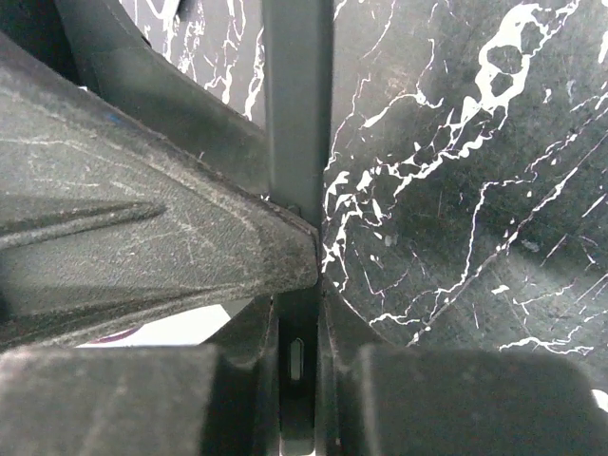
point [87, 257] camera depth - 7.4 cm
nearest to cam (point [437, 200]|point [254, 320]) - Point [254, 320]
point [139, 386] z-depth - 3.2 cm
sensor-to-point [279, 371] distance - 9.6 cm
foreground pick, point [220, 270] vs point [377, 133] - Point [220, 270]
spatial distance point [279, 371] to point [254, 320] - 1.5 cm
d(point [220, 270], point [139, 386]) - 4.8 cm
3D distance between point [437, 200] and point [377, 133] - 5.4 cm
